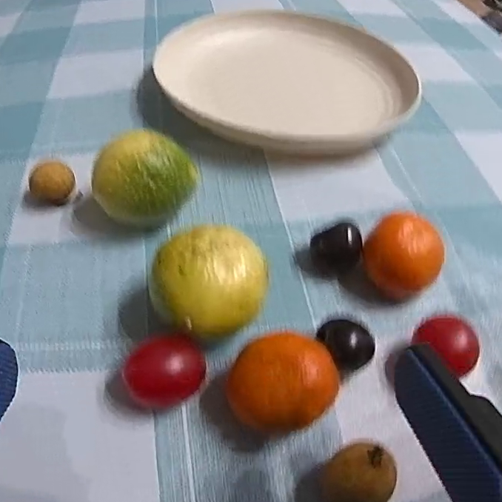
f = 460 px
Input: Picture a shutter sliding down over the image from the top. Which gets covered first: the green-yellow citrus or the yellow fruit at (207, 280)?
Output: the green-yellow citrus
Input: Taking x to grow rightward, would the offset dx = x_centre - x_object for the green-yellow citrus be positive or negative?
Output: positive
Input: Would the green-yellow citrus be on the right or left hand side of a person facing the camera head-on?
Output: right
